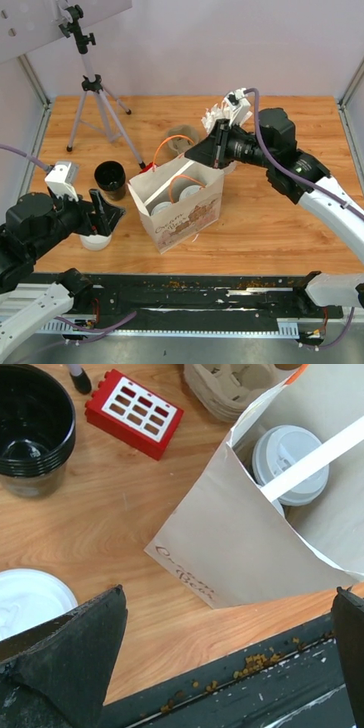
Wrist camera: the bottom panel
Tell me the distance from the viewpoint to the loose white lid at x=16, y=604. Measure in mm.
Estimated at 325 mm.
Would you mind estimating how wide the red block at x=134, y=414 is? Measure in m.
0.069 m wide.
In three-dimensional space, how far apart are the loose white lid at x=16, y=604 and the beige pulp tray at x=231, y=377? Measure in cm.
That's roughly 38.3 cm.
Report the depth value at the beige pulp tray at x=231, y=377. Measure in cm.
I'd estimate 48.4 cm.
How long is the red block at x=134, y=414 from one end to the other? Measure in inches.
3.9 in, roughly.
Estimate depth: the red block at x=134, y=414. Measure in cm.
The depth is 41.7 cm.
